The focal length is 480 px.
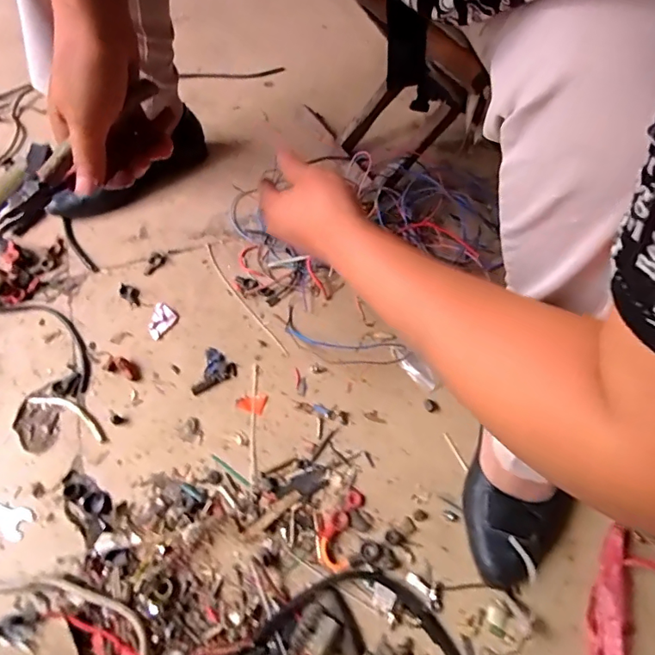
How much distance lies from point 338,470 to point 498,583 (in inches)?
6.55

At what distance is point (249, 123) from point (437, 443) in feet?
1.87

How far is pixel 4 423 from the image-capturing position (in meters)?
0.51

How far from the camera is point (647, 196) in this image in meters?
0.15

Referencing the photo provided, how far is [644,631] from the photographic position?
1.563 feet

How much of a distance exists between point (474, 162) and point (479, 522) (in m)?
0.50

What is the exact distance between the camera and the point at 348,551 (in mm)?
481

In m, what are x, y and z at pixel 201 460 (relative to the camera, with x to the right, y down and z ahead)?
(-0.128, 0.127, 0.510)

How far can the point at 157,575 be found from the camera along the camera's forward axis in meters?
0.46

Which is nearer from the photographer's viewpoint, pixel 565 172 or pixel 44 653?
pixel 565 172

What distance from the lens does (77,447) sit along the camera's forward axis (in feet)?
1.65

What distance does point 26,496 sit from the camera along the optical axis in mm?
479

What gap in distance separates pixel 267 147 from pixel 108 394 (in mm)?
432

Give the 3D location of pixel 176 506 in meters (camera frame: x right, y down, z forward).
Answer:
(-0.144, 0.161, 0.481)

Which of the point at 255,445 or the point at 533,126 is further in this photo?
the point at 255,445

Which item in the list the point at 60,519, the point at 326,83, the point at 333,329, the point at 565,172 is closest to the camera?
the point at 565,172

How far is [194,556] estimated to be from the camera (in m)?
0.47

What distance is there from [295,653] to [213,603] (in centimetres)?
7.8

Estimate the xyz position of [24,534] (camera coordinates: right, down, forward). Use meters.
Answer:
(-0.279, 0.182, 0.470)

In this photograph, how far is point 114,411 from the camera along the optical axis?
52.0cm

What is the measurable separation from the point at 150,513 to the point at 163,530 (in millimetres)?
22

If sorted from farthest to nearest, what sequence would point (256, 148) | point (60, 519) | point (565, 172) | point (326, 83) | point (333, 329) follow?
point (326, 83)
point (256, 148)
point (333, 329)
point (60, 519)
point (565, 172)

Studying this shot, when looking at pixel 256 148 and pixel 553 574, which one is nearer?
pixel 553 574
